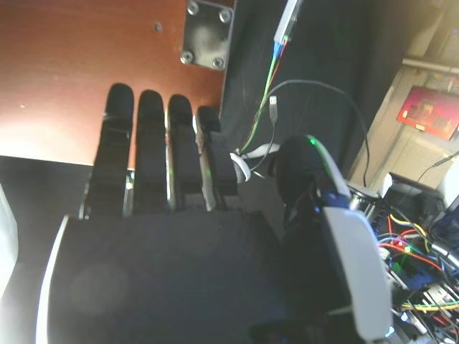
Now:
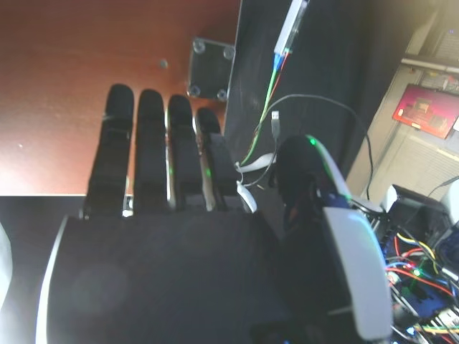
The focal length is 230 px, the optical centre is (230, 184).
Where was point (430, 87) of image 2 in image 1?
[435, 89]
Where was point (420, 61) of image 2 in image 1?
[423, 62]
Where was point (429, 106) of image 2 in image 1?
[434, 107]
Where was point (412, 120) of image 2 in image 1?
[417, 122]
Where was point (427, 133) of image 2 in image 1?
[431, 135]
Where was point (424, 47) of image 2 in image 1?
[429, 49]
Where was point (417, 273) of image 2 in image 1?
[407, 249]
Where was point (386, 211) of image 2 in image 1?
[382, 196]
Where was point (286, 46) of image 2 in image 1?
[285, 34]
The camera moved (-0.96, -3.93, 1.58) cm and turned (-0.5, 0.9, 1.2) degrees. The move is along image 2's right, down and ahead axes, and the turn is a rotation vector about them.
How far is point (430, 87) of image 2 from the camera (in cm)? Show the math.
Same point in image 1: (435, 89)
Lens distortion: too large to triangulate
Depth by eye: about 195.8 cm
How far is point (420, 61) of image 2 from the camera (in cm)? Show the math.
Same point in image 1: (423, 62)
Lens distortion: too large to triangulate
Depth by eye: about 193.9 cm
